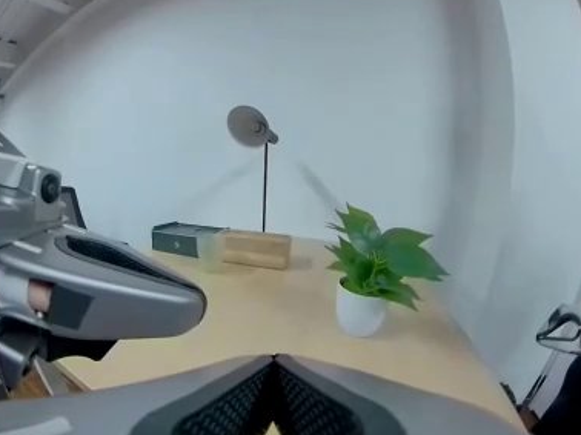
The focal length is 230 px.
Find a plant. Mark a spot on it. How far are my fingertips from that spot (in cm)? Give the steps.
Where the fingertips would meet: pixel (262, 356), depth ≈ 10.7 cm
Plant: pixel (375, 260), depth ≈ 32.6 cm
Forward = object depth − fingertip depth = 32.6 − 10.7 = 21.9 cm
Right of the fingertips ≈ 15.2 cm
Down from the fingertips ≈ -3.3 cm
Distance = √(forward² + right² + down²) = √(21.9² + 15.2² + (-3.3)²) = 26.9 cm
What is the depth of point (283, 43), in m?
0.91
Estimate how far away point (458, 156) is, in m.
0.81
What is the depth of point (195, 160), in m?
1.17
